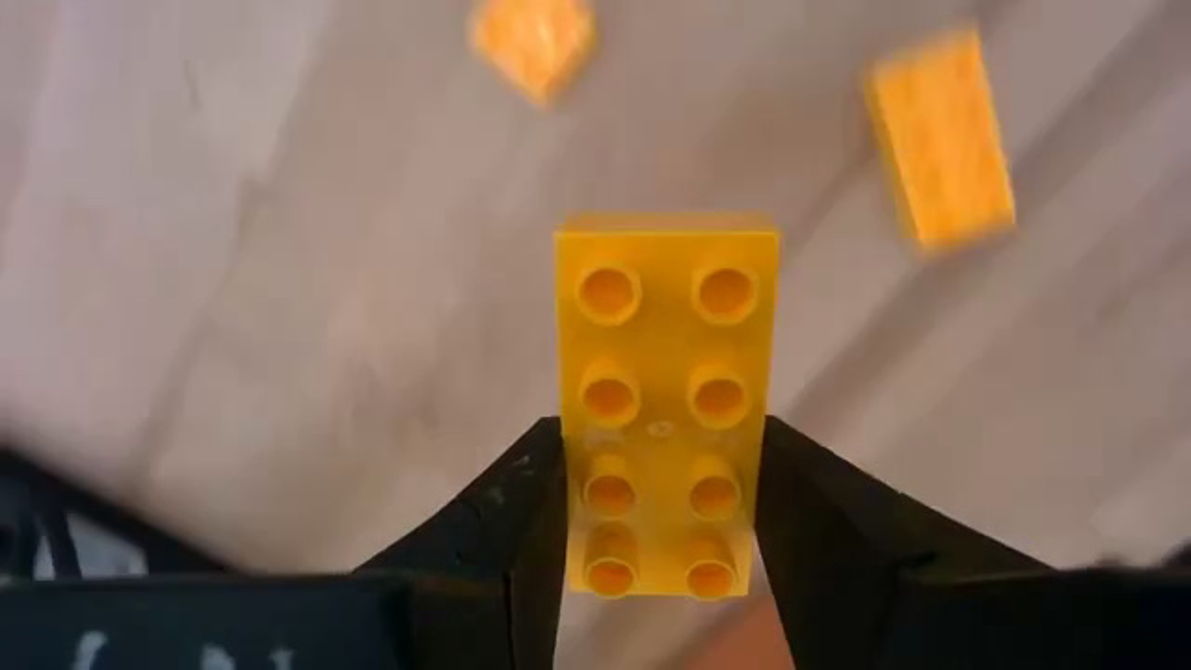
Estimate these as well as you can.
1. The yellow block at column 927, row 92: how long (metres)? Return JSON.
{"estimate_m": 0.065}
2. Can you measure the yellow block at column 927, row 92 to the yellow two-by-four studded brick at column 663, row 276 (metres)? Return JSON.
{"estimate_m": 0.157}
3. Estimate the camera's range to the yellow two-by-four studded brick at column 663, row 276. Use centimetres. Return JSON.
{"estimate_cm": 8.3}
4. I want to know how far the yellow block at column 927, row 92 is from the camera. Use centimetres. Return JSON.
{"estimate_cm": 18.8}
